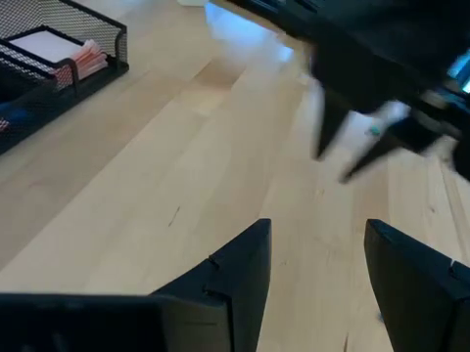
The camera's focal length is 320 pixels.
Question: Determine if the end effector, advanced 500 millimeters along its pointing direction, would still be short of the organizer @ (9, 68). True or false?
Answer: false

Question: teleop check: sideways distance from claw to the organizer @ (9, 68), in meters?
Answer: 0.25 to the left

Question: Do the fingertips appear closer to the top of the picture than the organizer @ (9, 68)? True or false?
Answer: false

